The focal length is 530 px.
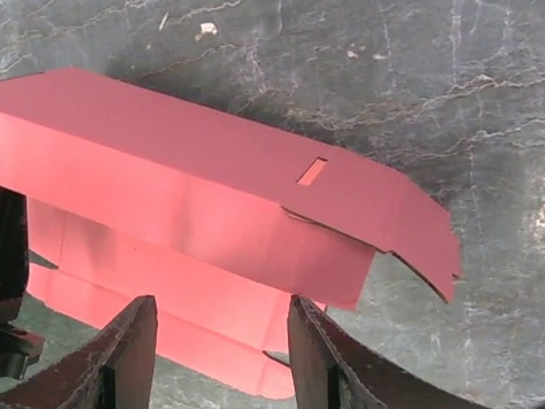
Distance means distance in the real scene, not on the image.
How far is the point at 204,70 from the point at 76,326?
0.546 feet

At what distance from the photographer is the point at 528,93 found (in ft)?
0.627

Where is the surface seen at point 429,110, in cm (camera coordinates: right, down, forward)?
(5.8, -3.5, 20.4)

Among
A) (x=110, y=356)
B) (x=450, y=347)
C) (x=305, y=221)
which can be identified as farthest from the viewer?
(x=450, y=347)

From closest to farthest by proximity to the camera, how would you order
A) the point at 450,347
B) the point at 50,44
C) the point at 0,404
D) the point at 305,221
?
the point at 0,404
the point at 305,221
the point at 450,347
the point at 50,44

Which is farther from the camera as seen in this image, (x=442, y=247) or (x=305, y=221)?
(x=442, y=247)

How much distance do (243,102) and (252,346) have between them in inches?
4.42

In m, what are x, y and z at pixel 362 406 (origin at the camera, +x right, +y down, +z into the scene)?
(0.013, 0.029, 0.074)

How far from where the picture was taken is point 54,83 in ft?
0.642

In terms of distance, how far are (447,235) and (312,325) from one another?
8.0cm

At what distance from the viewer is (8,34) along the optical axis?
0.273m

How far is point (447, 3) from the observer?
0.641ft

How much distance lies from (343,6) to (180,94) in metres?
0.081

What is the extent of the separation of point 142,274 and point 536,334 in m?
0.176

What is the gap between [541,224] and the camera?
0.643ft

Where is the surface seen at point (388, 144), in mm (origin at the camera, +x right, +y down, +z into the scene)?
(45, -23, 211)

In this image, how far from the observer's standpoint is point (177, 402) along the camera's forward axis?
27.5 cm

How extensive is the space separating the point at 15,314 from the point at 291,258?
12.0 cm

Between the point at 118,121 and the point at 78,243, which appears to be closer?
the point at 118,121

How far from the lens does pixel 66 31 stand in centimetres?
25.9

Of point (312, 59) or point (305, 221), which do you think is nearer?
point (305, 221)

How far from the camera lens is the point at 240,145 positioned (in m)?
0.178

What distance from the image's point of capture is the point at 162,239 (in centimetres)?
15.5
